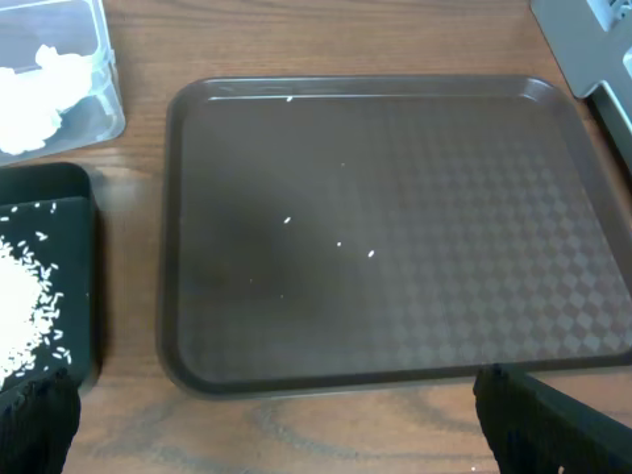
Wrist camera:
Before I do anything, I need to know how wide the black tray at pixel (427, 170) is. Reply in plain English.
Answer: Looks like 411 mm.
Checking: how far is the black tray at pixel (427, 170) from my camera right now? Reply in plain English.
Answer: It's 403 mm away.
